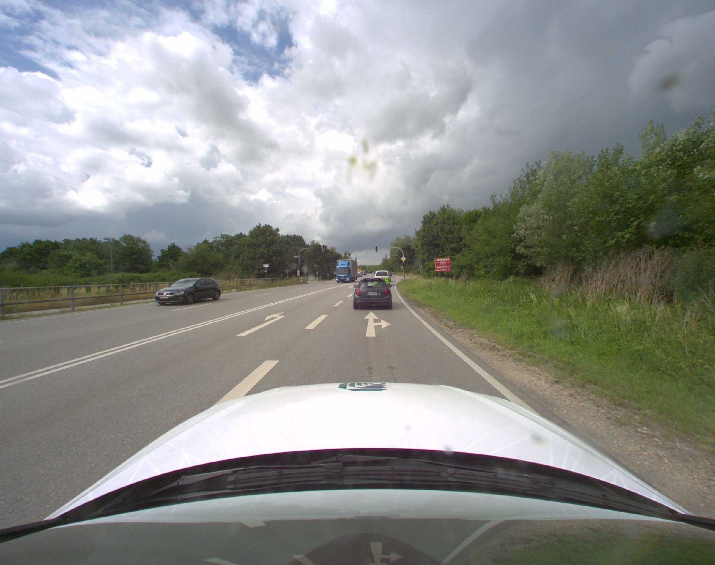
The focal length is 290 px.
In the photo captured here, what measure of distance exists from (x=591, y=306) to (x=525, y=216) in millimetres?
8507

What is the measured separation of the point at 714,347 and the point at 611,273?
5305 mm

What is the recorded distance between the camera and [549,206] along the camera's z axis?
492 inches

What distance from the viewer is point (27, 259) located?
7890 cm

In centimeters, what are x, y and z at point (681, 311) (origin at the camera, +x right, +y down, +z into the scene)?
(700, 61, 622)

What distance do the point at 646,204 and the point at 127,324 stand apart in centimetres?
1664

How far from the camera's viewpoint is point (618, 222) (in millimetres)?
9590

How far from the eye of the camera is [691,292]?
7.18m

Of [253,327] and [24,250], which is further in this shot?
[24,250]

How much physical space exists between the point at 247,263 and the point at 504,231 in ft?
127

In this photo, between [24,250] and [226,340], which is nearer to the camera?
[226,340]

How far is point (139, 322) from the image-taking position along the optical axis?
386 inches

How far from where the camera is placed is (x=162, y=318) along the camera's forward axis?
10.9 metres

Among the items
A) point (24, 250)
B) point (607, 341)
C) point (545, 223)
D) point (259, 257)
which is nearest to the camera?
point (607, 341)

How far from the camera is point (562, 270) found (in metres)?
12.3

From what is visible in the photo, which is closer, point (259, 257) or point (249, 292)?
point (249, 292)

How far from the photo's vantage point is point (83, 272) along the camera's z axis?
47.4 m

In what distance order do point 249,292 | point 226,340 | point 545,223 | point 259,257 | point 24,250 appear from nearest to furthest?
point 226,340 → point 545,223 → point 249,292 → point 259,257 → point 24,250

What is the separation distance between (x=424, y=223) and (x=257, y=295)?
2779 cm

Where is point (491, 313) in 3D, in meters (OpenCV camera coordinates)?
(4.49, 1.01, 9.67)

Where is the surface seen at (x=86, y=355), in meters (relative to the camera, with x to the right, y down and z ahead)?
(-5.30, 1.40, 5.70)

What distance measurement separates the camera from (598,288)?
382 inches

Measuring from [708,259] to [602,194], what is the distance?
11.1 feet
